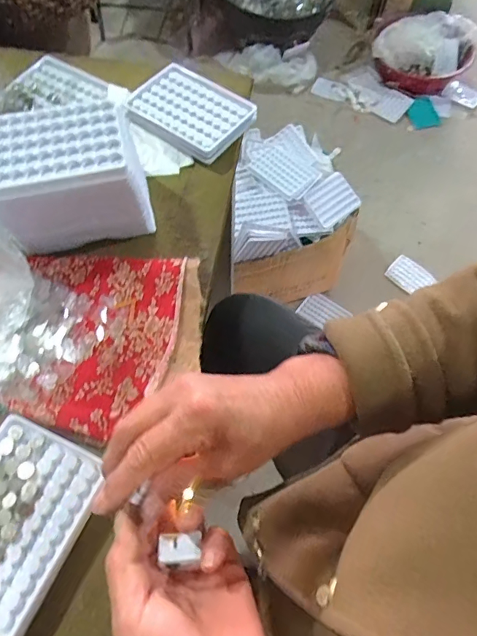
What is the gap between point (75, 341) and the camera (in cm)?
39.4

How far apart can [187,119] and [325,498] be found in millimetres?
419

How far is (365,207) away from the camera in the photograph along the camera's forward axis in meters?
1.388

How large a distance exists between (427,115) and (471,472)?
1.668 metres

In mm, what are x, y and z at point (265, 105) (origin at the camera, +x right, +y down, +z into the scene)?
(97, -778, 1647)

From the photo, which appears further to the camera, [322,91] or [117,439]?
[322,91]

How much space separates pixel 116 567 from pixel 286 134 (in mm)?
944

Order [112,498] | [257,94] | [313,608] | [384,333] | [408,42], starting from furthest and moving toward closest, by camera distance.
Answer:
1. [257,94]
2. [408,42]
3. [313,608]
4. [384,333]
5. [112,498]

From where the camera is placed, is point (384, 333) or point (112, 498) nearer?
point (112, 498)

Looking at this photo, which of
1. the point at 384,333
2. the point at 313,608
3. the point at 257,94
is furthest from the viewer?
the point at 257,94

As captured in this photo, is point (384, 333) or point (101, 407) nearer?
point (384, 333)

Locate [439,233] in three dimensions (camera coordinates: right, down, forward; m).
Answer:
(0.607, -0.254, 1.360)

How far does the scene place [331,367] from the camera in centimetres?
30.8

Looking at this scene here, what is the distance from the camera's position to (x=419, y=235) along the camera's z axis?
1.336m

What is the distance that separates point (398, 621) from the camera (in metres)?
0.204

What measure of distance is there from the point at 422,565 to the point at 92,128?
0.395 m

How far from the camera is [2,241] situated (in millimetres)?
371

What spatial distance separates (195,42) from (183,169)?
1448 mm

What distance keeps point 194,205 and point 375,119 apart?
52.10 inches

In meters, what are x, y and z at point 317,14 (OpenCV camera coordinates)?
(0.272, -1.042, 1.548)

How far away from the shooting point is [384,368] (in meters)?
0.299

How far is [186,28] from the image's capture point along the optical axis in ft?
5.387

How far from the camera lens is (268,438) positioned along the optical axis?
28.3 cm
